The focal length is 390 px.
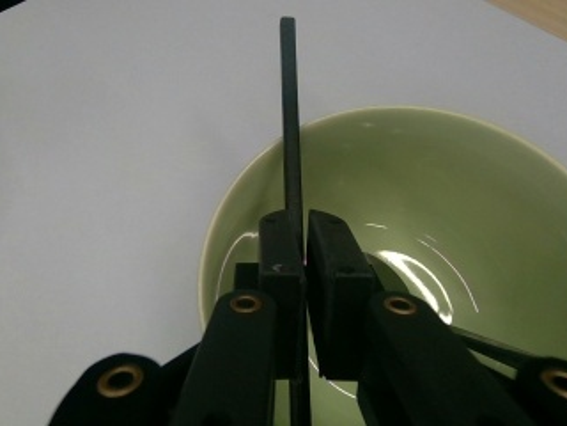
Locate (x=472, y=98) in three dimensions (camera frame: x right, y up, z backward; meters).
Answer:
(0.111, 0.067, -0.233)

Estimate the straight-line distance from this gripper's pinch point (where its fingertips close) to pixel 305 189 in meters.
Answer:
0.050

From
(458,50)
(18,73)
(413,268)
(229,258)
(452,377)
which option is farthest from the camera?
(18,73)

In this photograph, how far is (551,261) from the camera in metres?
0.131

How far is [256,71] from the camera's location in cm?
25.7

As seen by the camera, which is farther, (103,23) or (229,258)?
(103,23)

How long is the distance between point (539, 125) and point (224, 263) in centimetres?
19.6

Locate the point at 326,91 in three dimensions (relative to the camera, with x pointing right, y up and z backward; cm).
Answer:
(2.7, 7.6, -24.3)

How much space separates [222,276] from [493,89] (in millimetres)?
203

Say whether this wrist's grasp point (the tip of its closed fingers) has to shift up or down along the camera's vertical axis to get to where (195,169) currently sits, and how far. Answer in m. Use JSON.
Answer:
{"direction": "up", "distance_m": 0.032}

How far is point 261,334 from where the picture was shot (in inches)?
2.40

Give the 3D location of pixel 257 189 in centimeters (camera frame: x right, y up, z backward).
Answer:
(-1.0, 0.9, -14.0)

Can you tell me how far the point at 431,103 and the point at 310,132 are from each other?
0.406 ft

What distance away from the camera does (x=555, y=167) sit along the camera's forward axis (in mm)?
125

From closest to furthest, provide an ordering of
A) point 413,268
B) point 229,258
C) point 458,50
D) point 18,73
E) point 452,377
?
1. point 452,377
2. point 229,258
3. point 413,268
4. point 458,50
5. point 18,73

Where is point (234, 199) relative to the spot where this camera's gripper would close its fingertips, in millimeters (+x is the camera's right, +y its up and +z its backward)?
(-19, 11, -20)

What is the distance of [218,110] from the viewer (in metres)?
0.242

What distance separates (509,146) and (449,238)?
0.046 meters

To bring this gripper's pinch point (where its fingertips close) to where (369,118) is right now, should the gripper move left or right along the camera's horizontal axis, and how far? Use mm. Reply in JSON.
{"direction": "right", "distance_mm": 30}

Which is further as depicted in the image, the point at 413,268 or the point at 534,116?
the point at 534,116

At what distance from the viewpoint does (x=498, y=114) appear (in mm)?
226

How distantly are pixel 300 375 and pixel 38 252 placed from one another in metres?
0.184

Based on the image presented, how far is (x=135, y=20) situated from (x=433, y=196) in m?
0.265

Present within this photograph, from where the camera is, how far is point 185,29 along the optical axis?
0.284 meters

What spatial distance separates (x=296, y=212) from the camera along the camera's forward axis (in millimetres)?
103

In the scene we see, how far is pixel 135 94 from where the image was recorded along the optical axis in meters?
0.254

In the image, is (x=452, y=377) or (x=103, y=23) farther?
(x=103, y=23)
